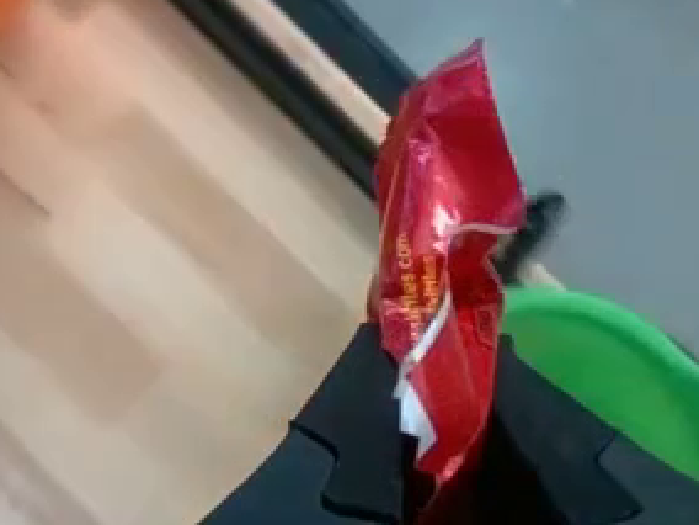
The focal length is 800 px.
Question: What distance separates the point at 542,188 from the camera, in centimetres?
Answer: 139.1 centimetres

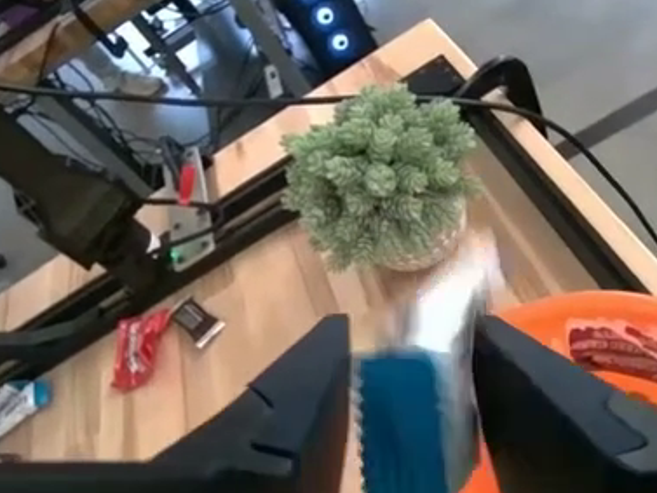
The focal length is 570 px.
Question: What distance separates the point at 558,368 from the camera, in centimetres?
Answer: 8.0 centimetres

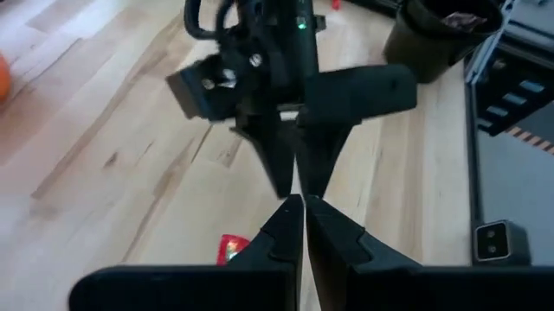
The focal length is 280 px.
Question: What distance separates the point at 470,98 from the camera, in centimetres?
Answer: 51.3 centimetres

